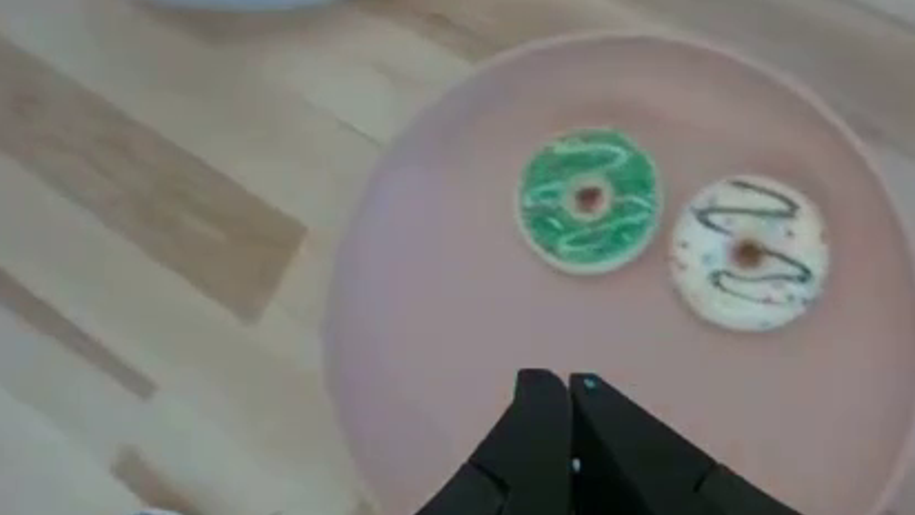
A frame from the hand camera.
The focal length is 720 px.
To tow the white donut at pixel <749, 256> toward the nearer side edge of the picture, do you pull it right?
yes

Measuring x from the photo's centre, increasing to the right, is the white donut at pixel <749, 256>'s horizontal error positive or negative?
positive

